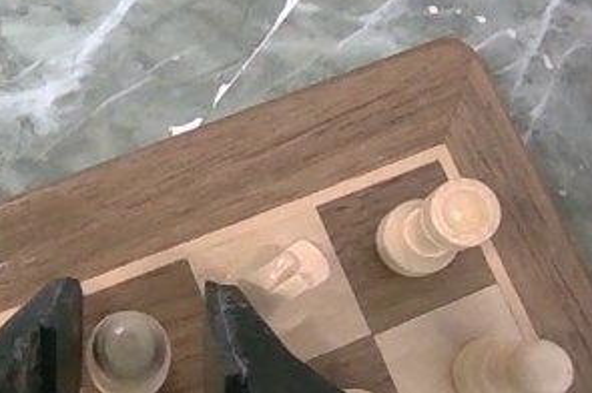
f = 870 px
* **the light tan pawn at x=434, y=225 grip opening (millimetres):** 12
